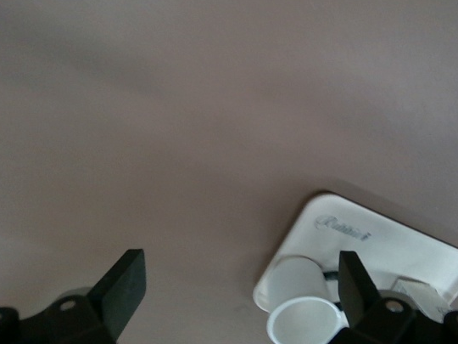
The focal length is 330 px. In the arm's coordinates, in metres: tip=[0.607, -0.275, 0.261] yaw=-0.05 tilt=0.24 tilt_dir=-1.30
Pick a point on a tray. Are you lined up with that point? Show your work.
Tray: at (396, 241)
Where the gripper would land: (236, 128)
Gap right in the image: about 0.230 m
Gap up in the image: about -0.185 m
Image right, in the arm's axes = (cos(yaw), sin(yaw)) = (cos(-0.05), sin(-0.05)) = (0.999, -0.050)
Image up, in the arm's axes = (-sin(yaw), cos(yaw)) = (0.050, 0.999)
Move = gap right * image right + gap up * image up = 0.230 * (0.999, -0.050) + (-0.185) * (0.050, 0.999) = (0.221, -0.196) m
Target = tip + move = (0.607, -0.275) + (0.221, -0.196) = (0.828, -0.471) m
Distance to move = sqrt(0.221^2 + (-0.196)^2) = 0.295 m
Lined up (within 0.02 m)? 0.295 >= 0.02, so no
